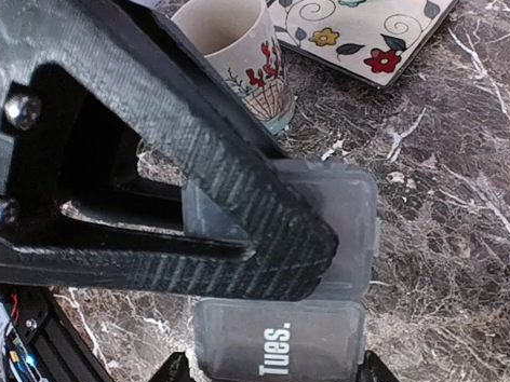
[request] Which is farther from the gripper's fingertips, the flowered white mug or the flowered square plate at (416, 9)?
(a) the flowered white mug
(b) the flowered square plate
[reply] (b) the flowered square plate
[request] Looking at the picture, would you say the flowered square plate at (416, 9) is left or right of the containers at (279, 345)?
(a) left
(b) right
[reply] (b) right
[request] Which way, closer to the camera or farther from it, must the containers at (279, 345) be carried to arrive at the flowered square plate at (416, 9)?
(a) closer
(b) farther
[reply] (b) farther
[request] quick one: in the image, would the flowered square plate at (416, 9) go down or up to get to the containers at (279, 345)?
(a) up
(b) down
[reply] (b) down
